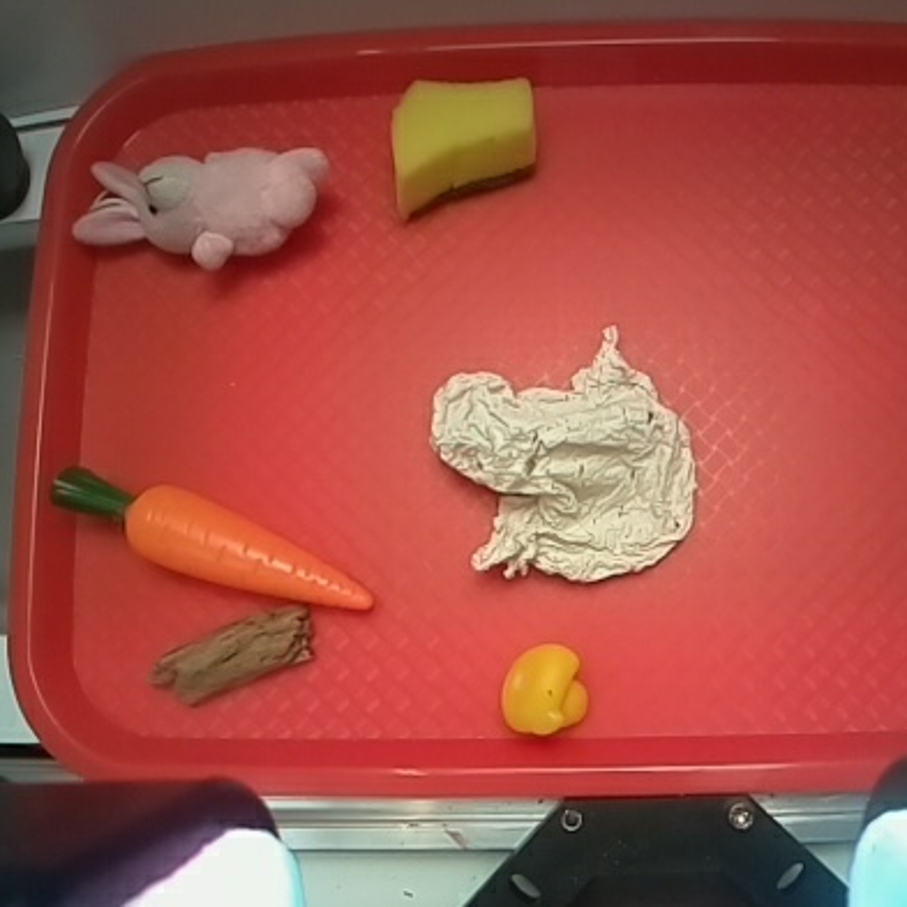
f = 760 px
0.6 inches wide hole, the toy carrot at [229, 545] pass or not Nope.
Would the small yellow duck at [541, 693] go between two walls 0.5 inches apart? Nope.
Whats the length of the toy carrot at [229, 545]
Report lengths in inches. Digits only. 5.2
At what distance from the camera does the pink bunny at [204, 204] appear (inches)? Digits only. 11.2
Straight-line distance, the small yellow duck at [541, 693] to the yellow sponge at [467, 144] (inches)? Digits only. 8.1
